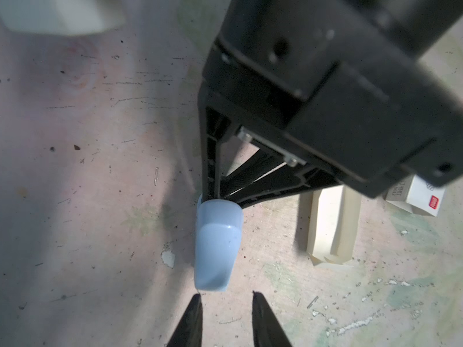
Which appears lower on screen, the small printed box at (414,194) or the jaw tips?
The jaw tips.
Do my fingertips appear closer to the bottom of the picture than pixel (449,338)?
No.
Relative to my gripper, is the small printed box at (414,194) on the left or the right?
Right.
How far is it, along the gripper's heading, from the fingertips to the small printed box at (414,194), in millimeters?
68 millimeters.
